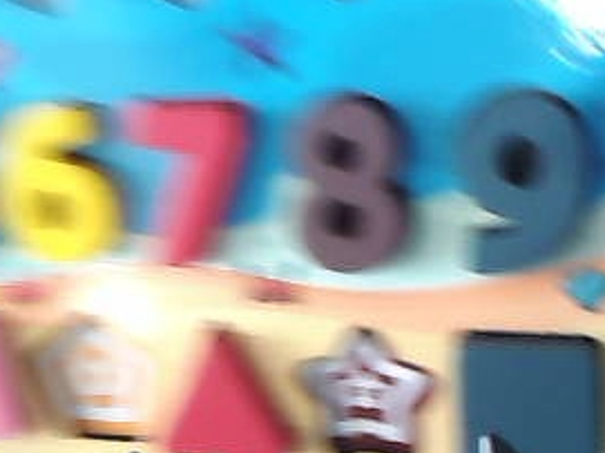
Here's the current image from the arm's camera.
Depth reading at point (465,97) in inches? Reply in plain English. The camera is 8.6 inches from point (465,97).
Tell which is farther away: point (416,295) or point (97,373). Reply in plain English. That would be point (97,373).
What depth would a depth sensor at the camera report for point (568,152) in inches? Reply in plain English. I'd say 8.2 inches.
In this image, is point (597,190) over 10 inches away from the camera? no
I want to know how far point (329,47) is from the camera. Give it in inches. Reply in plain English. Around 8.9 inches.
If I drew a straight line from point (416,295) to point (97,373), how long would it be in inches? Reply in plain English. They're about 3.6 inches apart.
